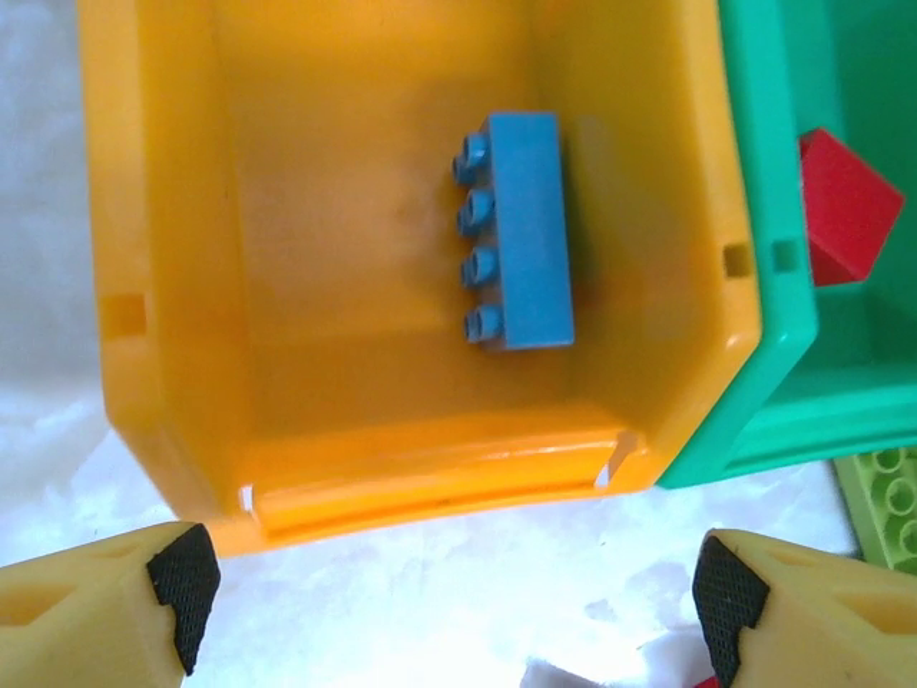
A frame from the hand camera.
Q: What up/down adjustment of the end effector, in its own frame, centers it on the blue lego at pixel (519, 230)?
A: It's 0.03 metres up in the gripper's frame.
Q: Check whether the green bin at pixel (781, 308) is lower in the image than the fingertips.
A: No.
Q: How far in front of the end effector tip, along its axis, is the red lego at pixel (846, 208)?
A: That'd be 0.10 metres.
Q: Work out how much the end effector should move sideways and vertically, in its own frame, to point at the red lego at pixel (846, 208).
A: Shift 0.12 metres right and 0.04 metres up.
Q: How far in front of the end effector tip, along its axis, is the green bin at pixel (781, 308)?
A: That'd be 0.04 metres.
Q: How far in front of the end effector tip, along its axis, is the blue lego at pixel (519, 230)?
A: That'd be 0.08 metres.
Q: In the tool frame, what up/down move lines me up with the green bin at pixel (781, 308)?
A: It's 0.03 metres up.
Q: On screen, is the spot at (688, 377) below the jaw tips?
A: No.
